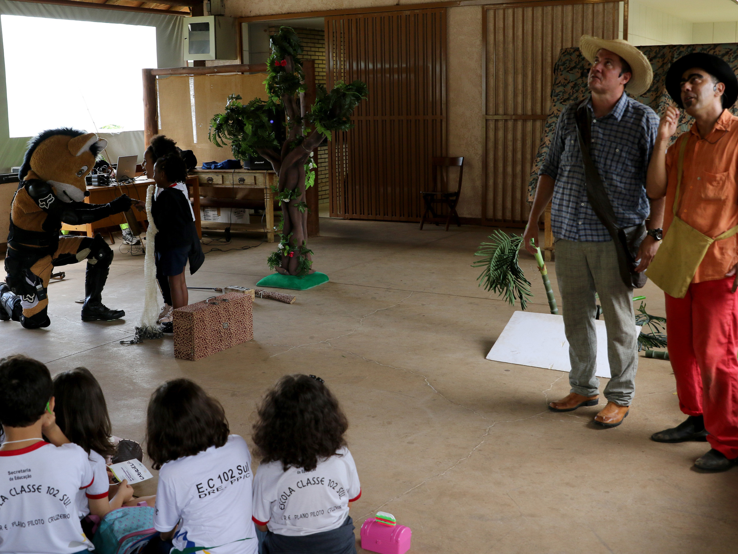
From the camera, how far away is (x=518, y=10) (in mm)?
9835

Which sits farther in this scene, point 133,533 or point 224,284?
point 224,284

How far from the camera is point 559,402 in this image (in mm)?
3982

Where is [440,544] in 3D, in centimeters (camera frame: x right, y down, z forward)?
(26, 96, 275)

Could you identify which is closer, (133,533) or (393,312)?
(133,533)

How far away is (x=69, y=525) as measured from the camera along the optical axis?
2.19m

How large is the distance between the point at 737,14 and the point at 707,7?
228 centimetres

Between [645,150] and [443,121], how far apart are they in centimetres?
741

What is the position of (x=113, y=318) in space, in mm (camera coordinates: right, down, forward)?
(-2021, 327, 6051)

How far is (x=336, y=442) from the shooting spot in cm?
226

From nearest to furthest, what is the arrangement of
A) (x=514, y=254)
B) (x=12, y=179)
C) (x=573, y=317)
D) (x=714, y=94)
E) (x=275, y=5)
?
1. (x=714, y=94)
2. (x=573, y=317)
3. (x=514, y=254)
4. (x=12, y=179)
5. (x=275, y=5)

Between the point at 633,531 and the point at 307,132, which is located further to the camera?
the point at 307,132

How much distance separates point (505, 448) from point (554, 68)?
5753 mm

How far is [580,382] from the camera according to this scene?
12.9 ft

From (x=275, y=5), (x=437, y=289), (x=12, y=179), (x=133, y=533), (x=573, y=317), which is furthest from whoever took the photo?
(x=275, y=5)

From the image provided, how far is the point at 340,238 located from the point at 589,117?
6.37 meters

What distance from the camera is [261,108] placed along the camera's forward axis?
6813 mm

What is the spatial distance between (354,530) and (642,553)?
102cm

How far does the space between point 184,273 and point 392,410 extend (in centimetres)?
270

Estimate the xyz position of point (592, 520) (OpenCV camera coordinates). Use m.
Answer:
(0.84, 0.92, 2.89)

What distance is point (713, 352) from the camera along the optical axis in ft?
10.3

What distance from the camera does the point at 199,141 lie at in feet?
35.8

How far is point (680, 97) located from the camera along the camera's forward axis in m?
3.20
